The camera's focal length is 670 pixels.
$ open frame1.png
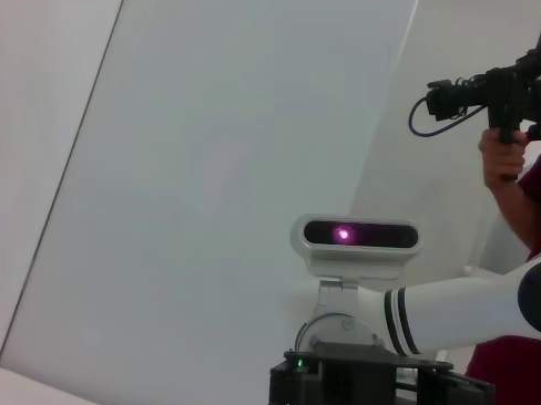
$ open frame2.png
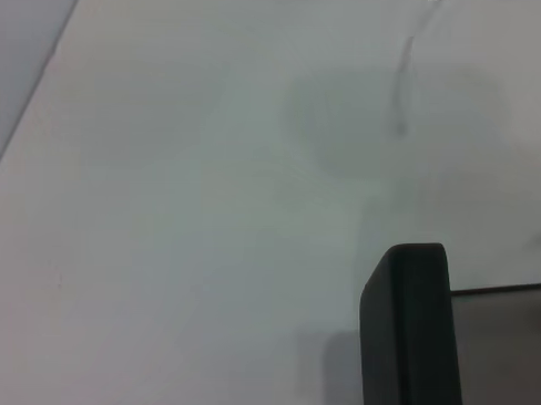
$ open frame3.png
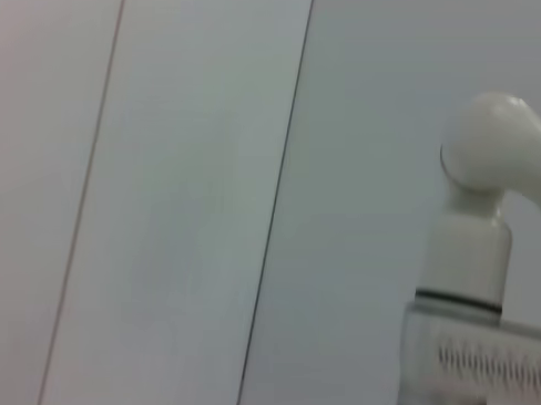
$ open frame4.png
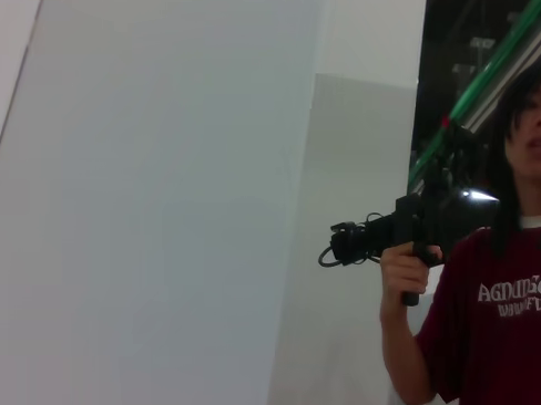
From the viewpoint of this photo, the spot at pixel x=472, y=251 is 1.176 meters away.
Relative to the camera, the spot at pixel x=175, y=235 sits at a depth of 0.869 meters.
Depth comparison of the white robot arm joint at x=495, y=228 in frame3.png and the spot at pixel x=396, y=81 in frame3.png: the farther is the spot at pixel x=396, y=81 in frame3.png.
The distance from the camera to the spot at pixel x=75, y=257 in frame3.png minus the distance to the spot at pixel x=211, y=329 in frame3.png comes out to -0.244 meters.
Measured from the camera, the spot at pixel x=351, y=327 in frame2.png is 0.309 meters away.
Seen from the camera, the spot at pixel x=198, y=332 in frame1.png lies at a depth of 0.930 meters.
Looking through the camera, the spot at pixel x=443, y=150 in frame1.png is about 1.994 meters away.
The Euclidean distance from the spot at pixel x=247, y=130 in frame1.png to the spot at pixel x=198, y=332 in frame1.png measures 0.289 meters.
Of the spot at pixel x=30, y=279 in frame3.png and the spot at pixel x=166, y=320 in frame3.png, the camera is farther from the spot at pixel x=166, y=320 in frame3.png.
